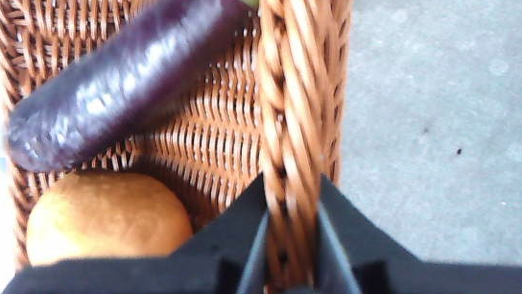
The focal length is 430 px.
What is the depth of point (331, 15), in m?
0.11
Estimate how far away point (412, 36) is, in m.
0.30
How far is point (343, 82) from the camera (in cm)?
13.7
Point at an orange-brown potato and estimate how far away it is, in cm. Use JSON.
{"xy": [106, 218], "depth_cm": 17.5}
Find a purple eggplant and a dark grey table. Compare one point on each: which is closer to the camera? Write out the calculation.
Purple eggplant: pixel (127, 89), depth: about 16.7 cm
Dark grey table: pixel (462, 56), depth: about 28.9 cm
Depths: 16.7 < 28.9
Closer: purple eggplant
